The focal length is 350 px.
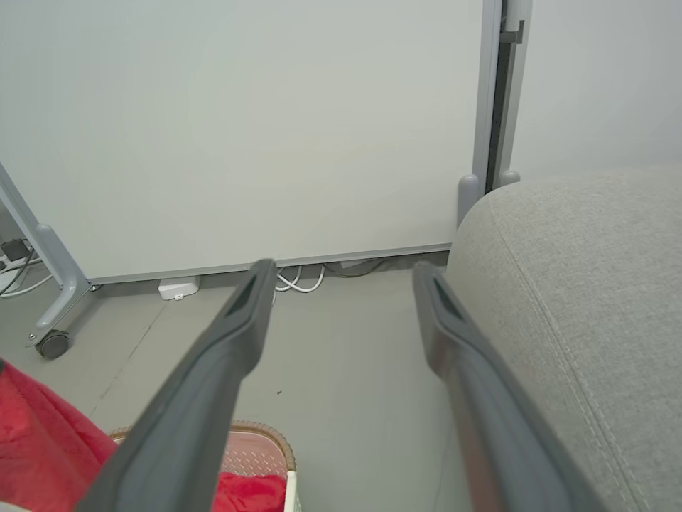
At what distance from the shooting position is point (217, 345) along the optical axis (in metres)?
0.075

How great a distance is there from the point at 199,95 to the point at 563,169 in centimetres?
70.4

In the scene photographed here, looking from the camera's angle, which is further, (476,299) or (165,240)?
(165,240)

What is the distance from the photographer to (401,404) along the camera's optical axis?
56.9 centimetres

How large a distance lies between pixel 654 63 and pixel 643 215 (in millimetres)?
465

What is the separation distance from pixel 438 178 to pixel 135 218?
2.155ft

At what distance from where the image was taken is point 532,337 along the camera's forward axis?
255 mm

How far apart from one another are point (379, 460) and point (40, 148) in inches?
33.39

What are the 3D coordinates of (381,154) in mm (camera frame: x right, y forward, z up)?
(76, 666, 196)

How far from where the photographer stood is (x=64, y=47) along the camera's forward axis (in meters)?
0.569

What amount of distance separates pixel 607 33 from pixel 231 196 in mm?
730

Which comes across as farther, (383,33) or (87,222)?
(87,222)

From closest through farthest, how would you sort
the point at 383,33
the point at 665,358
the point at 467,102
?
the point at 665,358, the point at 383,33, the point at 467,102

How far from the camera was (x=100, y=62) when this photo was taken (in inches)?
22.97

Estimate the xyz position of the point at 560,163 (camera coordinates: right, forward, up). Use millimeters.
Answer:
(433, 666, 182)

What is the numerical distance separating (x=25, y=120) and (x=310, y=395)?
746mm

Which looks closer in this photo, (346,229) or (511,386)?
(511,386)

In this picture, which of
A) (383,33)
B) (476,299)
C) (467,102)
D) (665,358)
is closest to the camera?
(665,358)

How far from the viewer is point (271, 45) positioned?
563 millimetres

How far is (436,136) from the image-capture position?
64.4 centimetres

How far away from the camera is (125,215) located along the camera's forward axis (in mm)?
759

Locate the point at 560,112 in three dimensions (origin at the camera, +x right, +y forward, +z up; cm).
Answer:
(39.6, 60.7, 26.1)

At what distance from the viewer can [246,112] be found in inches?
24.68
